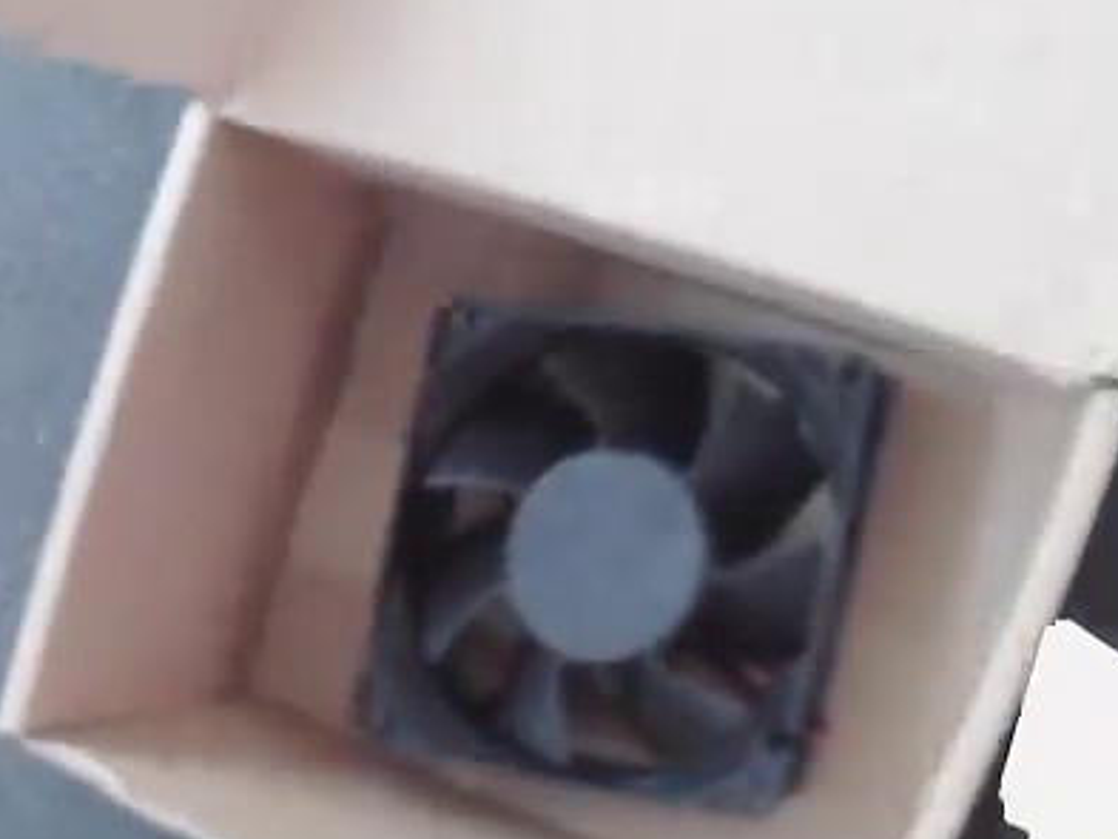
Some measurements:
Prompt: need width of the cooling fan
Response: 9.3 cm

